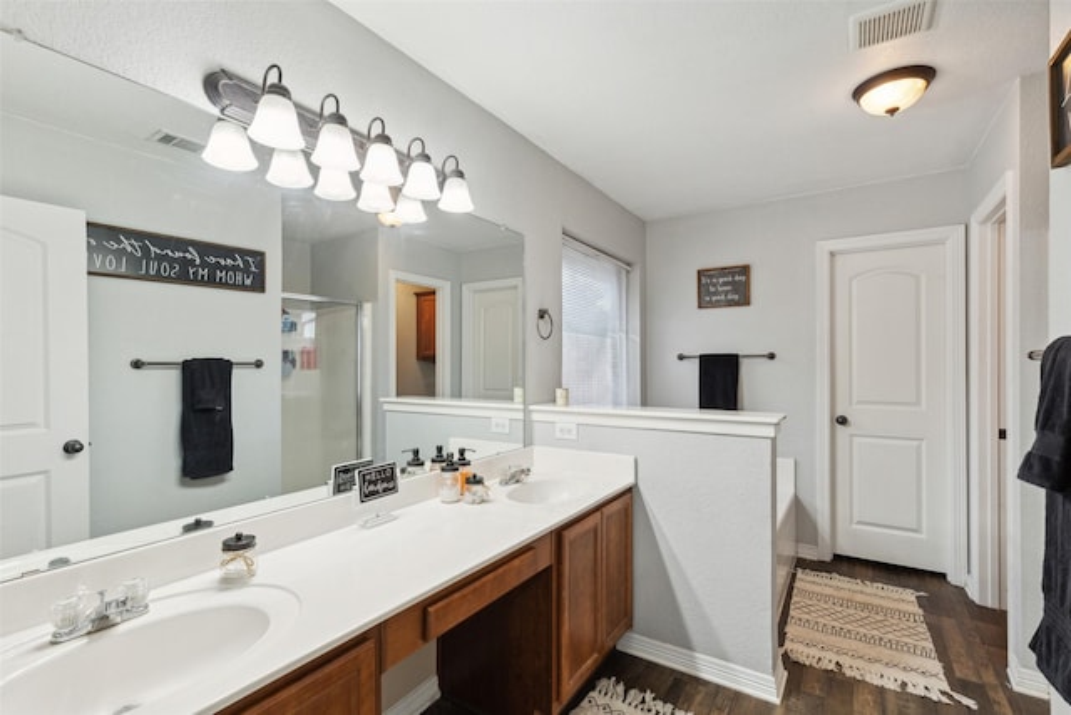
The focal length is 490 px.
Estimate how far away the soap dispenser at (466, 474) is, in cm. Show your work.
Endpoints: (461, 447), (463, 495)
Real size ≈ 19.2 cm
Size in the image = √((463 - 461)² + (495 - 447)²) = 48 px
Distance from the camera = focal length × real size / size in the image = 490 × 19.2 / 48 = 196.0 cm
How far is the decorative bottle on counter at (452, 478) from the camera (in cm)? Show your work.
Endpoints: (452, 453), (450, 503)
Real size ≈ 18.8 cm
Size in the image = √((452 - 450)² + (503 - 453)²) = 50 px
Distance from the camera = focal length × real size / size in the image = 490 × 18.8 / 50 = 184.2 cm
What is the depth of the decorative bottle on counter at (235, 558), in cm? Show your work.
Endpoints: (238, 531), (237, 578)
Real size ≈ 11.2 cm
Size in the image = √((238 - 237)² + (578 - 531)²) = 47 px
Distance from the camera = focal length × real size / size in the image = 490 × 11.2 / 47 = 116.8 cm
